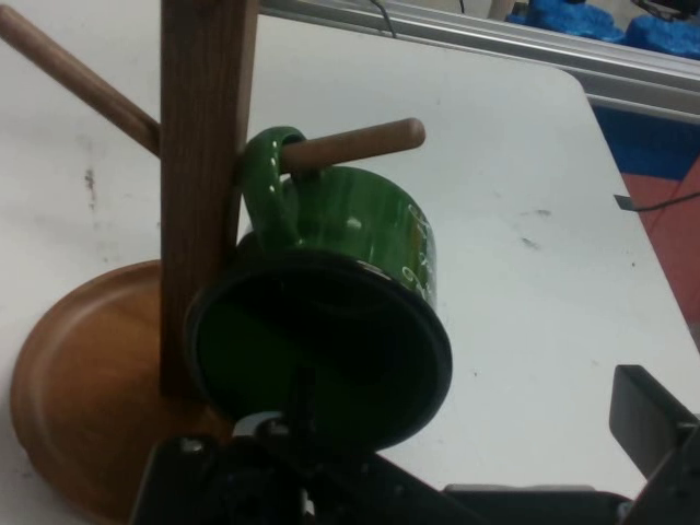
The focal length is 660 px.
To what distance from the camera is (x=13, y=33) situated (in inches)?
7.87

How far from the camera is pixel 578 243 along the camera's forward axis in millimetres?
456

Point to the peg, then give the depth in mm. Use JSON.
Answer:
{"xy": [350, 146], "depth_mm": 205}

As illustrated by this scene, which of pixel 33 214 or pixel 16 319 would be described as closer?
pixel 16 319

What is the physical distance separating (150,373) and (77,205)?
14.2 centimetres

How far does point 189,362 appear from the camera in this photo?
0.764 ft

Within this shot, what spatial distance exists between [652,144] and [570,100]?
43.2 centimetres

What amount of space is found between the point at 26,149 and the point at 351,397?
29.4 cm

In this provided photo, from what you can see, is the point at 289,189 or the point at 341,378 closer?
the point at 289,189

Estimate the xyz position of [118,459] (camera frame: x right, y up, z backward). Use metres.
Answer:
(-0.096, -0.082, -0.276)

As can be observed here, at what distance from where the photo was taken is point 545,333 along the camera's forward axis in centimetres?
39.0

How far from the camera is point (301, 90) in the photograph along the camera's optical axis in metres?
0.54

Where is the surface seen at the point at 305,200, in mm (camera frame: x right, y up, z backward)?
(-15, 21, -225)

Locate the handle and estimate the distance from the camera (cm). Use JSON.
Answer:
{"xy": [267, 182], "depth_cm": 20.5}

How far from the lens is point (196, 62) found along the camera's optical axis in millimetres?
180

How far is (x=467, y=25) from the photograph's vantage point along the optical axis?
2.651 feet

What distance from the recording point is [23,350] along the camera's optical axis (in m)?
0.30

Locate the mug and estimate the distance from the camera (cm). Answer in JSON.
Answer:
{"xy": [318, 356], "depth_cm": 26.4}

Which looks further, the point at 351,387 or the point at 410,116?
the point at 410,116

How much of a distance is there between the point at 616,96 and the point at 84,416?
0.77 meters
